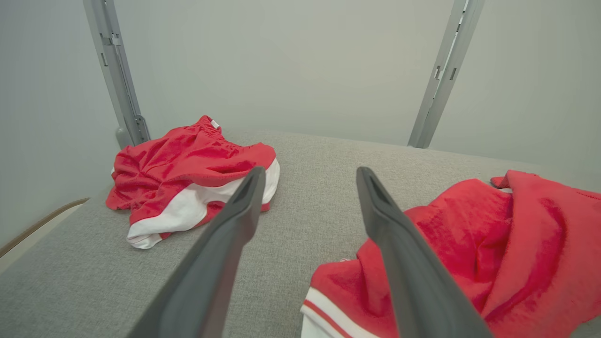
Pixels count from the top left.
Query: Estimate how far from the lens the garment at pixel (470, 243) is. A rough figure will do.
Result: 19 cm
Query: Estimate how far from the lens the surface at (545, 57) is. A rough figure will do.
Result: 60 cm
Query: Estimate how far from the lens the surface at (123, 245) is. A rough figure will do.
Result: 23 cm
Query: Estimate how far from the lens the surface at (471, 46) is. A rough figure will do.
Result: 61 cm
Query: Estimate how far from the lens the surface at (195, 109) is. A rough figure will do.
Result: 79 cm
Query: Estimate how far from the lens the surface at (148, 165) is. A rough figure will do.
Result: 29 cm
